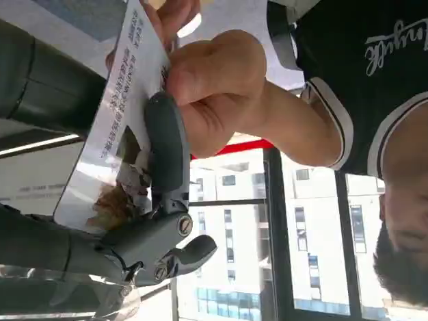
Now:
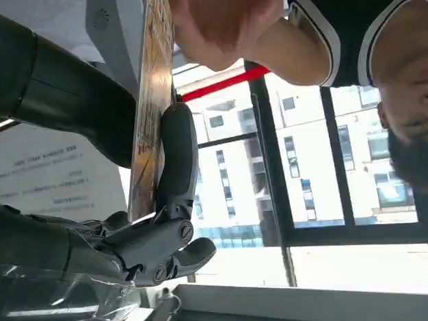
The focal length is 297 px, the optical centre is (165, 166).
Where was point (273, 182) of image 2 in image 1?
[276, 251]
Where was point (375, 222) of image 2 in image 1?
[385, 315]
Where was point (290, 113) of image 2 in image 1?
[302, 185]
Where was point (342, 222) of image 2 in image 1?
[348, 310]
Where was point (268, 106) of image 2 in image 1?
[280, 174]
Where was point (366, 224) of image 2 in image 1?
[373, 319]
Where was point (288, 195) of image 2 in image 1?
[291, 268]
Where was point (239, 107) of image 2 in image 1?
[252, 170]
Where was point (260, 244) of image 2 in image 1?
[257, 316]
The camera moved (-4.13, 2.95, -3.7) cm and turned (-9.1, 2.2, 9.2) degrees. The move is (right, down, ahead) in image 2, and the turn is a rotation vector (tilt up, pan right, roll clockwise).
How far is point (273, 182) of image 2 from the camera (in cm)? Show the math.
In image 1: (276, 251)
Lens distortion: small
Without the rotation = (276, 251) rotated by (9.1, -2.2, -9.2) degrees = (268, 184)
Shift in x = 268 - 273 = -5 px, too small to triangulate
Estimated depth ≈ 303.9 cm
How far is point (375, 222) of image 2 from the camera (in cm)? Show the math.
In image 1: (385, 315)
Lens distortion: small
Without the rotation = (385, 315) rotated by (9.1, -2.2, -9.2) degrees = (372, 225)
Shift in x = 372 - 375 = -3 px, too small to triangulate
Estimated depth ≈ 270.9 cm
